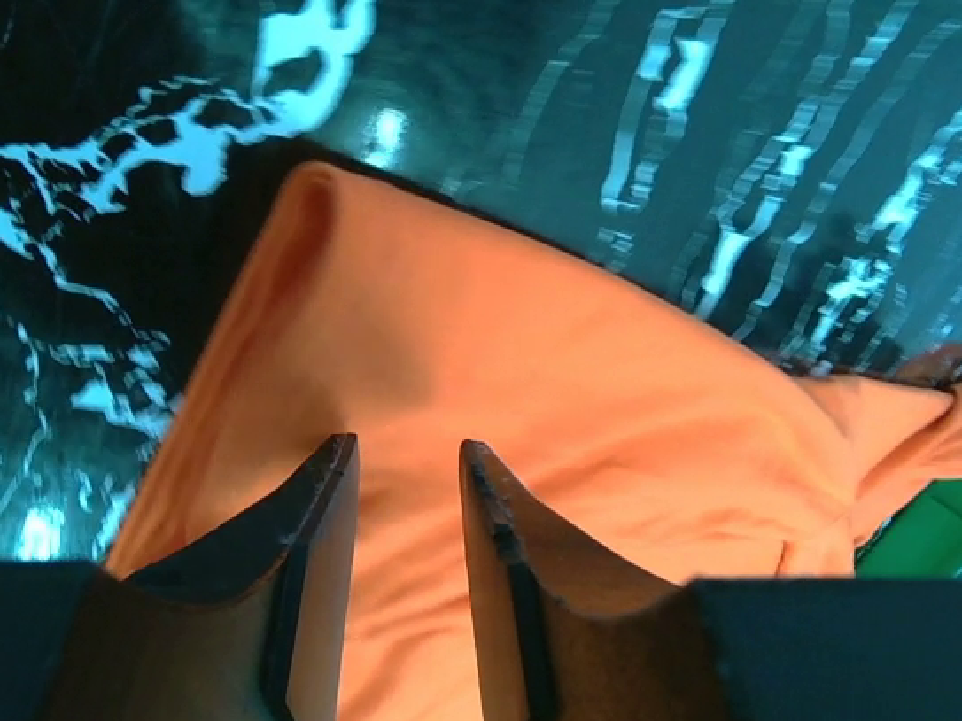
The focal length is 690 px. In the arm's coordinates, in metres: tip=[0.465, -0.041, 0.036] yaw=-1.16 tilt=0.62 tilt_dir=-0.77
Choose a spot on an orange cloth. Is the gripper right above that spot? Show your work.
Orange cloth: pixel (388, 317)
Where the gripper would land: (381, 420)
Offset right in the image ≈ 0.001 m
Offset up in the image ≈ 0.028 m
Image right, in the arm's axes = (cos(yaw), sin(yaw)) = (cos(-1.16), sin(-1.16)) = (0.399, -0.917)
Image up, in the arm's axes = (-sin(yaw), cos(yaw)) = (0.917, 0.399)
Move = offset right × image right + offset up × image up = 0.001 × (0.399, -0.917) + 0.028 × (0.917, 0.399) = (0.026, 0.010) m
Goal = tip + move = (0.465, -0.041) + (0.026, 0.010) = (0.491, -0.031) m
Length of the move = √(0.026² + 0.010²) = 0.028 m
Lined up (within 0.02 m)? 0.028 ≥ 0.02, so no
